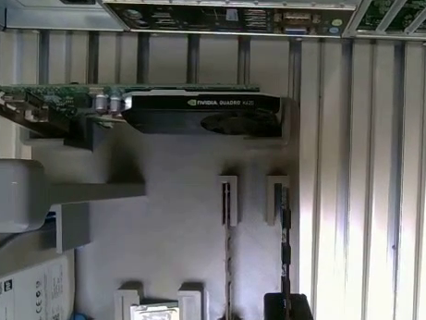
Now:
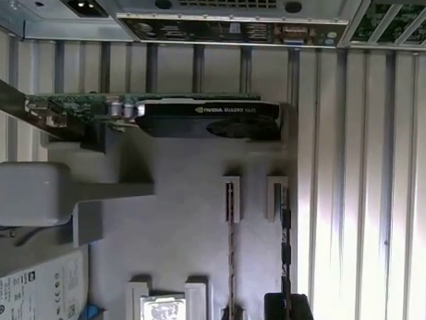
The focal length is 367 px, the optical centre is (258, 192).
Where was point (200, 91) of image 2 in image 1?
[195, 83]
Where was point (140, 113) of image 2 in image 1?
[127, 106]
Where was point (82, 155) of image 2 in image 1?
[67, 153]
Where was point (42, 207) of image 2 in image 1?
[9, 211]
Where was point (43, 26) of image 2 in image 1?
[27, 14]
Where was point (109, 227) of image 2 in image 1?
[97, 231]
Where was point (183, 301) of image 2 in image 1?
[176, 310]
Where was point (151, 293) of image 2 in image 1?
[142, 302]
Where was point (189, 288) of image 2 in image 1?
[183, 296]
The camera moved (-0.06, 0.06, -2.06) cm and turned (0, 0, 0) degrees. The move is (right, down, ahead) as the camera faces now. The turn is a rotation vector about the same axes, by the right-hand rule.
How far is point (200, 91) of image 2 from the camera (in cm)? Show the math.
Same point in image 1: (195, 83)
Lens distortion: small
Without the rotation = (195, 83) rotated by (0, 0, 0) degrees = (195, 83)
Shift in y = 83 − 91 = -8 px, too small to triangulate
Depth by eye ≈ 29.9 cm
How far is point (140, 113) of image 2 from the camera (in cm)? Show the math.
Same point in image 1: (127, 106)
Lens distortion: small
Without the rotation = (127, 106) rotated by (0, 0, 0) degrees = (127, 106)
Shift in x = 127 − 140 = -13 px
Pixels from centre = 127 − 258 = -131 px
Depth = (focal length × move right − pixels from centre × move ahead) ÷ shift = (367 × (-0.06) − (-131) × (-2.06)) ÷ (-13) = (-22.02 − 269.86) ÷ (-13) = -291.88 ÷ (-13) = 22.5 cm
